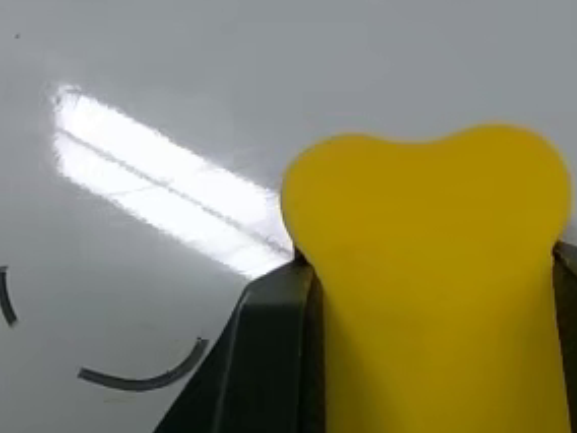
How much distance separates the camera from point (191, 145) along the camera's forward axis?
0.127 meters

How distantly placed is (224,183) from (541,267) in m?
0.051

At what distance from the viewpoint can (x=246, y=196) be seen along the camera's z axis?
12.3 centimetres

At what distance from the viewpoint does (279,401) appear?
69mm

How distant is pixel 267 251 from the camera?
12.0 cm

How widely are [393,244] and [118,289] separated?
46 millimetres

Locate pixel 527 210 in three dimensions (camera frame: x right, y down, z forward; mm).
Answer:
(29, -1, 97)

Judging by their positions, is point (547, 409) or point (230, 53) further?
point (230, 53)

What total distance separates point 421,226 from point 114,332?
0.049 m

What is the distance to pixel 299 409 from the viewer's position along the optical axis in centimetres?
6.8

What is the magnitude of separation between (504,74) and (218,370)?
0.236 ft

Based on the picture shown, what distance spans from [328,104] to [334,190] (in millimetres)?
28

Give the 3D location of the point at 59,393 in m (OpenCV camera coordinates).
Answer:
(-0.032, 0.025, 0.117)

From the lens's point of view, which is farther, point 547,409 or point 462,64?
point 462,64

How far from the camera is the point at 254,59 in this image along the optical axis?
13.0 centimetres

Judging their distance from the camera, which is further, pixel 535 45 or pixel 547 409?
pixel 535 45

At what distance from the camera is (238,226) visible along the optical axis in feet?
0.399

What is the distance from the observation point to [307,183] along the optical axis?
4.01 inches

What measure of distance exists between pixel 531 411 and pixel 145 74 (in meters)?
0.080

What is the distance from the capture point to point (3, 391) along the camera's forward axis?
0.118 meters

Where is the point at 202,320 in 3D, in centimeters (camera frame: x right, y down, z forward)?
(-1.2, 1.5, 11.8)
